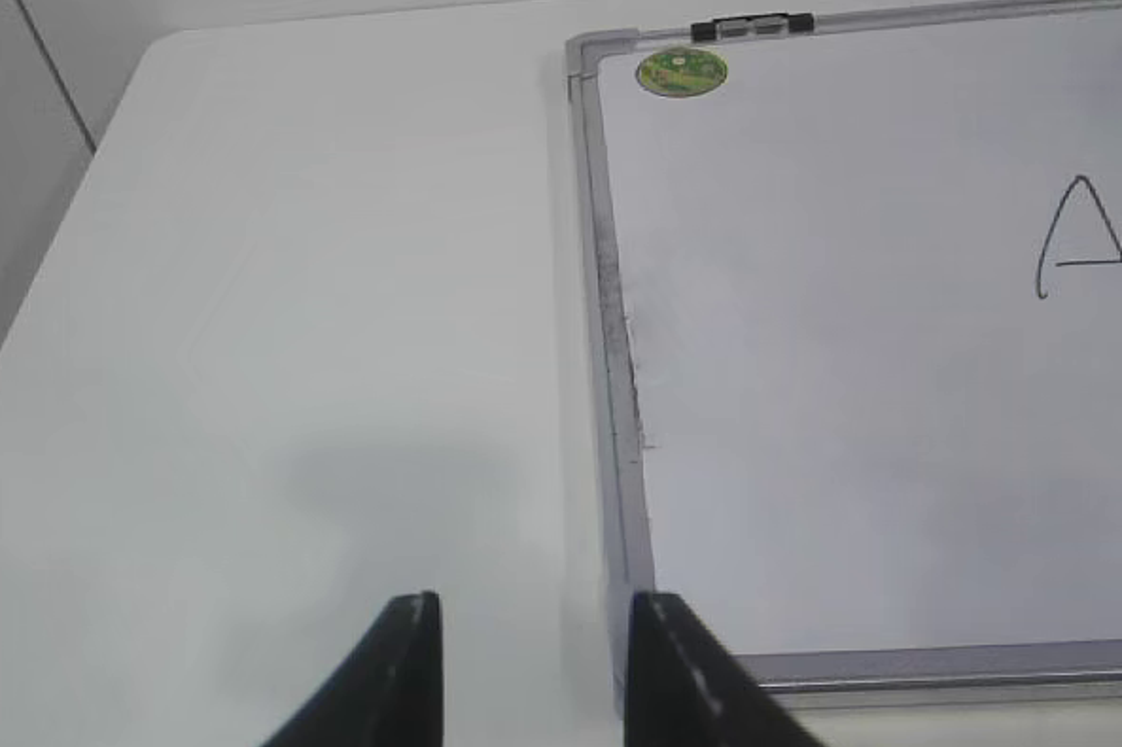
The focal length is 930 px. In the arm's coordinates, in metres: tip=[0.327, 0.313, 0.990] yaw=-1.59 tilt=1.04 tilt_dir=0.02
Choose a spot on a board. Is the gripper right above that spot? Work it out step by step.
Board: pixel (856, 371)
Where the gripper would land: below the picture
Offset right in the picture ≈ 0.135 m
Offset up in the picture ≈ 0.233 m
Picture right, in the arm's axes = (cos(yaw), sin(yaw)) = (cos(-1.59), sin(-1.59)) = (-0.019, -1.000)
Picture up, in the arm's axes = (-sin(yaw), cos(yaw)) = (1.000, -0.019)
Move = offset right * picture right + offset up * picture up = 0.135 * (-0.019, -1.000) + 0.233 * (1.000, -0.019) = (0.230, -0.139) m
Target = tip + move = (0.327, 0.313) + (0.230, -0.139) = (0.557, 0.174) m
Length of the move = sqrt(0.230^2 + (-0.139)^2) = 0.269 m
Lined up (within 0.02 m)? 0.269 >= 0.02, so no
